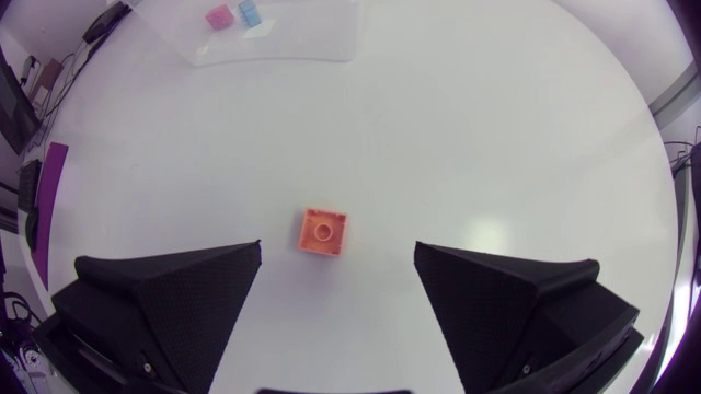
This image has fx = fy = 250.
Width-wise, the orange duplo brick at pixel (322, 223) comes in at 3.1 cm.
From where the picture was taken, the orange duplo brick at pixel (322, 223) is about 17.9 cm away.
